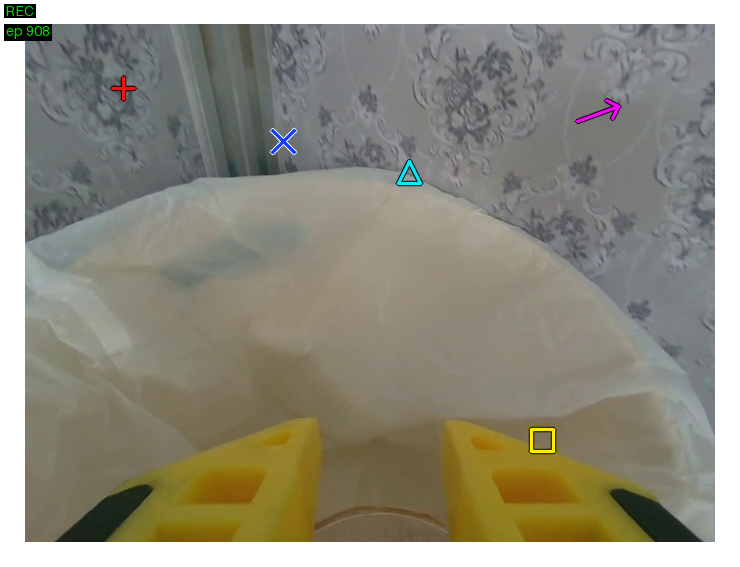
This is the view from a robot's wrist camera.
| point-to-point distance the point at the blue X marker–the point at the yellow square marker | 23.0 centimetres |
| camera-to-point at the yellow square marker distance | 17.0 centimetres |
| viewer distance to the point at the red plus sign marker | 21.0 centimetres |
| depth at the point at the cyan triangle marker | 24.8 centimetres |
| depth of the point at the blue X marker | 28.3 centimetres |
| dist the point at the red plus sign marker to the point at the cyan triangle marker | 15.2 centimetres |
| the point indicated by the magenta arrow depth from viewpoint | 17.4 centimetres |
